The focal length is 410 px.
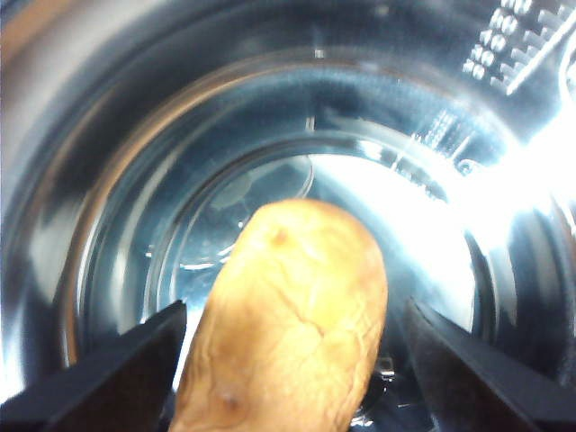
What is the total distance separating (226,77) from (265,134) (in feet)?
0.10

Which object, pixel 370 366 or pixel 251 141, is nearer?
pixel 370 366

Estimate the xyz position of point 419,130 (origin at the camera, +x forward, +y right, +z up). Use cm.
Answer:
(16.0, 4.8, 3.3)

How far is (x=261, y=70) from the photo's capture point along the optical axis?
0.517 ft

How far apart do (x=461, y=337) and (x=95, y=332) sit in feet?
0.46

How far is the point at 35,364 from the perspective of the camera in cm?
14.6

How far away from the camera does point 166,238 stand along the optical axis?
180 millimetres

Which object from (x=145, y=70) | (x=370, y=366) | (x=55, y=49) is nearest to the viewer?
(x=370, y=366)

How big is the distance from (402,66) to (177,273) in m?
0.12

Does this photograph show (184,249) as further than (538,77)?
Yes

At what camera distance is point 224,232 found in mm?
182

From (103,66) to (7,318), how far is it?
92mm

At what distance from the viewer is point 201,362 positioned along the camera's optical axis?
3.99 inches

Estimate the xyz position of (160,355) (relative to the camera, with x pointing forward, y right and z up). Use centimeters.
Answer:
(10.4, -3.4, -3.6)

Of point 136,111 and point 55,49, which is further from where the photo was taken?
point 136,111

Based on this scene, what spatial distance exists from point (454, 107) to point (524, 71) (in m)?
0.03

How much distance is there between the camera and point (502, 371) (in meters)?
0.08

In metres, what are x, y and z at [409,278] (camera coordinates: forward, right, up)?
(0.165, 0.046, -0.026)

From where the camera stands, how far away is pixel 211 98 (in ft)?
0.54

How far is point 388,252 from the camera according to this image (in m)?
0.17

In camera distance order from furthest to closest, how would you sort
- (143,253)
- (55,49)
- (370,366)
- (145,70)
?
(143,253), (145,70), (55,49), (370,366)

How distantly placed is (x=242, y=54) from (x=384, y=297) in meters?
0.10

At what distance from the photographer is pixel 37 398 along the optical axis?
7.3 centimetres
